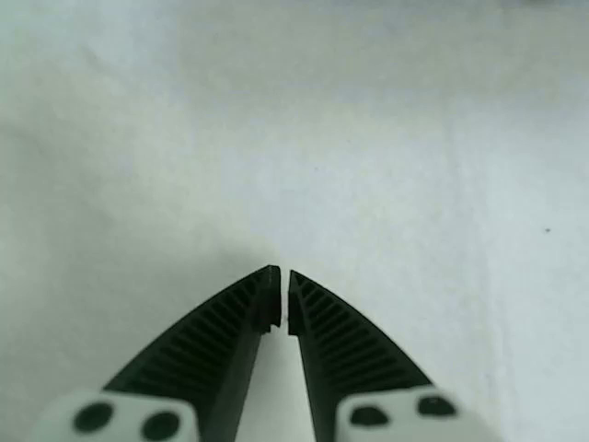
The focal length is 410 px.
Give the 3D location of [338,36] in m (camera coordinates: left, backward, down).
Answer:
(-0.012, -0.143, -0.064)

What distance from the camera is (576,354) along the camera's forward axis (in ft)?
0.431

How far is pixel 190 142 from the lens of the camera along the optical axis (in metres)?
0.141

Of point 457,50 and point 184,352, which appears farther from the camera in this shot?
point 457,50

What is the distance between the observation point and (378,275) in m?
0.135

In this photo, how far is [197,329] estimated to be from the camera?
100mm

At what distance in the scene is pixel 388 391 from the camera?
3.22 inches

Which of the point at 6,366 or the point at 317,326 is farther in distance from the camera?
the point at 6,366

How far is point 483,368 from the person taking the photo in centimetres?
13.2

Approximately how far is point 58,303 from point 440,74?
0.487 ft

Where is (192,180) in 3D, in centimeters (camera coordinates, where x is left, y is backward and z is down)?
(3.8, -14.0, -1.4)

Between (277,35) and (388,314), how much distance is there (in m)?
0.102

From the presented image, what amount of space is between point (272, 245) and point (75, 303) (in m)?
0.068

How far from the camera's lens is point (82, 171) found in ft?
0.463

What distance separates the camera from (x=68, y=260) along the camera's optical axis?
0.138 m

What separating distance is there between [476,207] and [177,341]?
100mm

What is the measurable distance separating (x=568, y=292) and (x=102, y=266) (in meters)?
0.151

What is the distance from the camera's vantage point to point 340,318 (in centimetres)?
10.5

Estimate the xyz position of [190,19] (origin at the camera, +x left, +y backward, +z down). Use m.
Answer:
(0.040, -0.145, -0.070)

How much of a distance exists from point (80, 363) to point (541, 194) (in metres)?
0.160

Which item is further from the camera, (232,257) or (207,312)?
(232,257)
